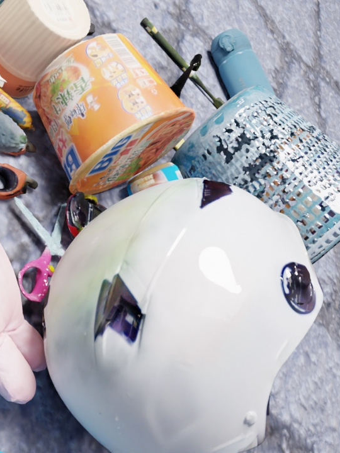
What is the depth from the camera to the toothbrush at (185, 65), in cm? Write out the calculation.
Edge pixels: (143, 18), (221, 105)
Physical size parallel to the image plane ~ 17.4 cm
Size in pixels = sqrt((221 - 143)**2 + (105 - 18)**2) = 117 px
Focal length ~ 580 px
Distance from the camera = focal length * physical size / size in pixels = 580 * 17.4 / 117 = 86.3 cm
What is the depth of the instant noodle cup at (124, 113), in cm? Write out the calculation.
Edge pixels: (70, 192), (185, 105)
Physical size parallel to the image plane ~ 15.1 cm
Size in pixels = sqrt((185 - 70)**2 + (192 - 105)**2) = 144 px
Distance from the camera = focal length * physical size / size in pixels = 580 * 15.1 / 144 = 60.8 cm
